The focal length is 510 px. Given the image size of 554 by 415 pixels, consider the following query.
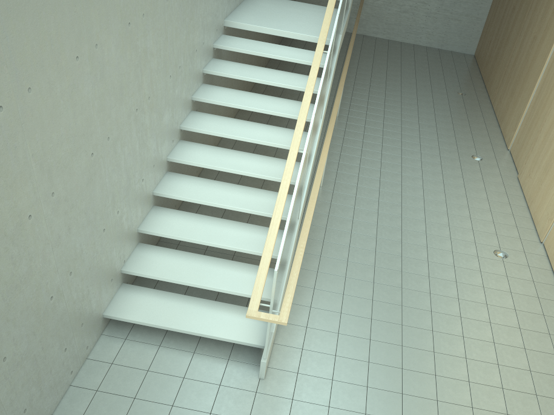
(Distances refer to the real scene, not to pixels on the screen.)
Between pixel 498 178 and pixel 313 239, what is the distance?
3833mm

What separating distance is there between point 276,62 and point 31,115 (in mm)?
9260

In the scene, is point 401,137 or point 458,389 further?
point 401,137

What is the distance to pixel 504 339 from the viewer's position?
17.0 feet

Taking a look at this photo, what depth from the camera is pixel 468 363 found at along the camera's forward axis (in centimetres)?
481

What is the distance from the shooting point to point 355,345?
487 cm

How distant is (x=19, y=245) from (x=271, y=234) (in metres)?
1.90

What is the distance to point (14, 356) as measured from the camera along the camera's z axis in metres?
3.27

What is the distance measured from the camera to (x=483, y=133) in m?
10.1

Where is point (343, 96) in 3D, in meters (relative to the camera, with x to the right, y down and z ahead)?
(1.28, -2.02, 10.91)

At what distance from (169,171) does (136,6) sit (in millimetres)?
1773

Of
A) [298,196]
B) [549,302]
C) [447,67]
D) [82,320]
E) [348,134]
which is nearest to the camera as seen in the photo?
[82,320]

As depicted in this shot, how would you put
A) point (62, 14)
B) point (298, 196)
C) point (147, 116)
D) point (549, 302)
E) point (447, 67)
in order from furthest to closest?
point (447, 67) > point (549, 302) > point (147, 116) > point (298, 196) > point (62, 14)

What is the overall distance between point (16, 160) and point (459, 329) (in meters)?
4.25

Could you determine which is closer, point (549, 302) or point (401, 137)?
point (549, 302)

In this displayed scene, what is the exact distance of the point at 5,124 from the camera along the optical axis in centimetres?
312

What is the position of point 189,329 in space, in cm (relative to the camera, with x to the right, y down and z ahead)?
(-80, 107, 458)

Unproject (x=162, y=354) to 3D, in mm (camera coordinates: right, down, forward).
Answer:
(-1041, 1284, 4503)

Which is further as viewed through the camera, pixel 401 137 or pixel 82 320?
pixel 401 137

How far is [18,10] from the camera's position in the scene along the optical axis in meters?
3.22

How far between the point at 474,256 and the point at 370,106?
15.8ft

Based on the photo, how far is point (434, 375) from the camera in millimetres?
4613

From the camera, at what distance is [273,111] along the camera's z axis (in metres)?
6.64
